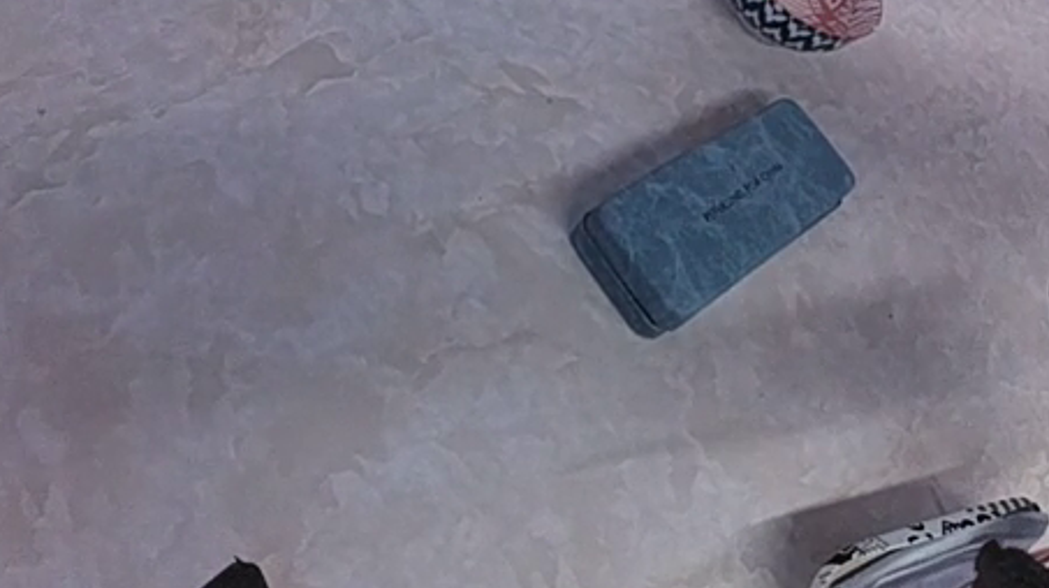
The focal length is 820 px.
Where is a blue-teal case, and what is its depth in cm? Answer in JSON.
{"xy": [672, 241], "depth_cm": 37.3}
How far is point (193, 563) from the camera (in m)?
0.253
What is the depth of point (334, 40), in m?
0.390
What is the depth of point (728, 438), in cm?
37.3
